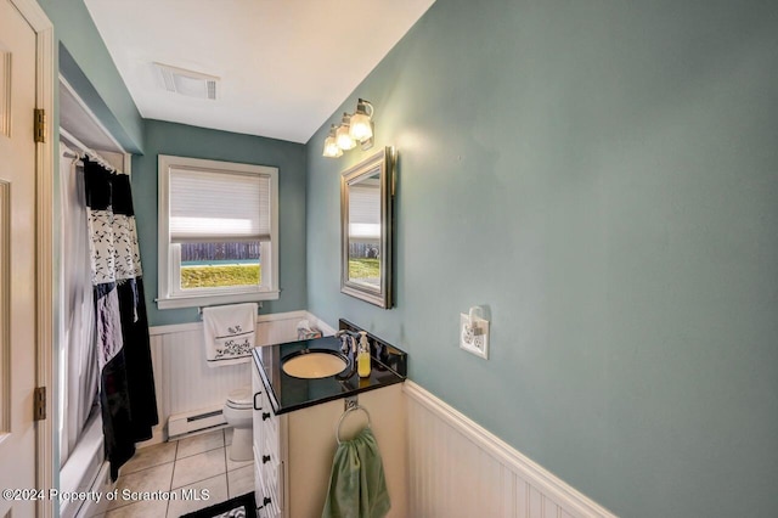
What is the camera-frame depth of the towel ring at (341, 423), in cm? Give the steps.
Edges: (335, 432), (369, 414)
True span across the line of sight: about 16.0 cm
Apparent span = sqrt((369 - 335)^2 + (432 - 414)^2) = 38 px
Focal length: about 310 px
Depth = focal length * true span / apparent span = 310 * 16.0 / 38 = 130.5 cm
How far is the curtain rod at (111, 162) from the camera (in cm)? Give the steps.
Edges: (61, 137), (130, 165)
True span across the line of sight: about 40.9 cm
Apparent span = sqrt((130 - 61)^2 + (165 - 137)^2) = 74 px
Depth = focal length * true span / apparent span = 310 * 40.9 / 74 = 171.3 cm
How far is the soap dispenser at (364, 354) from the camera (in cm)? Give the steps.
Edges: (363, 331), (364, 378)
True span across the line of sight: about 21.6 cm
Apparent span = sqrt((364 - 363)^2 + (378 - 331)^2) = 47 px
Depth = focal length * true span / apparent span = 310 * 21.6 / 47 = 142.5 cm
